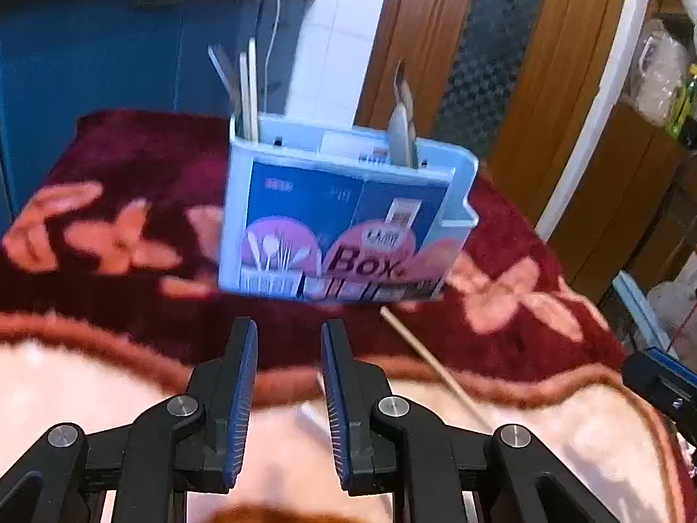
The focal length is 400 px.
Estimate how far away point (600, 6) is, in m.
0.93
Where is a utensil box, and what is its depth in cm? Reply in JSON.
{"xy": [320, 218], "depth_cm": 24.3}
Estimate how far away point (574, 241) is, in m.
1.11
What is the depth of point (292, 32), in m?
1.36
